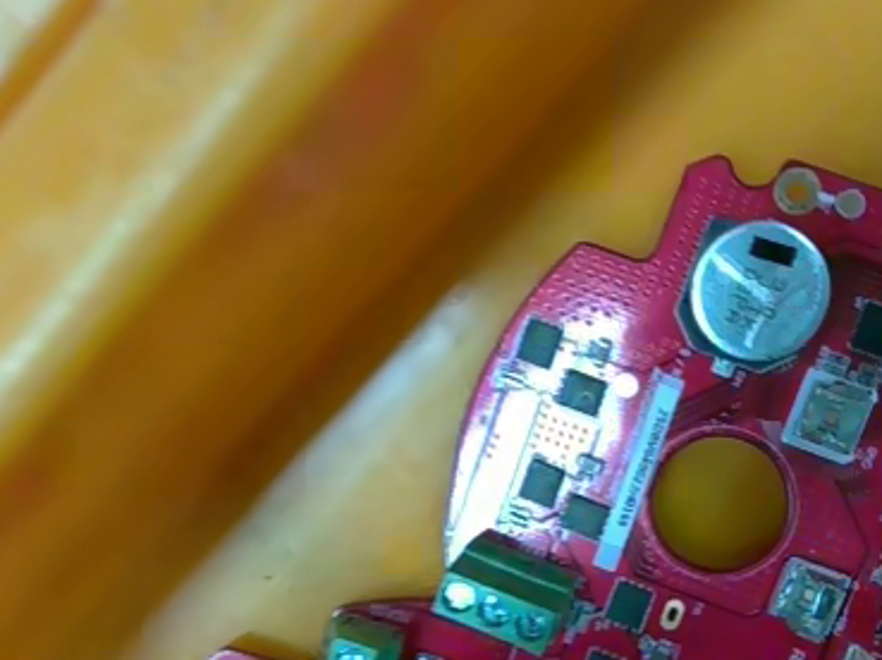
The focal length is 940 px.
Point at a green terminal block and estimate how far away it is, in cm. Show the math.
Pixel: (491, 584)
Edge pixels: (451, 567), (565, 622)
Apparent size = √((565 − 451)² + (622 − 567)²) = 127 px
True size ≈ 1.7 cm
Distance = focal length × true size ÷ apparent size = 940 × 1.7 ÷ 127 = 12.6 cm
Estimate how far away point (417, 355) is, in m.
0.13
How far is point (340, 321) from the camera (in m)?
0.13
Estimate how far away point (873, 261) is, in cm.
12.2
